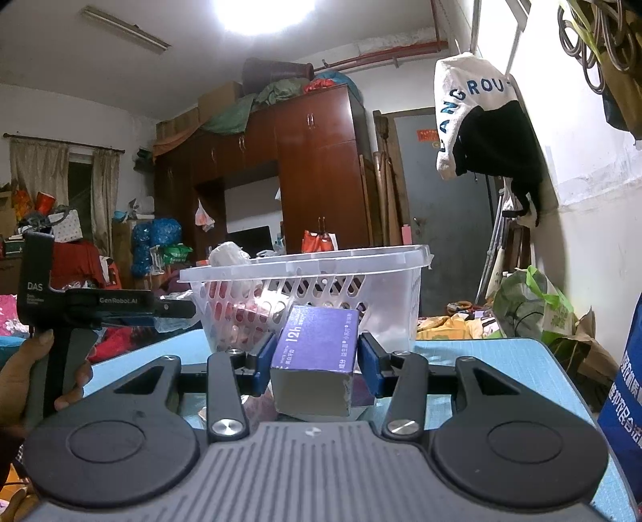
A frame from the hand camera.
Input: how far away is the purple box from the camera in this shot
Measure in feet. Digits only. Not visible? Then just say 'none'.
Output: 0.4
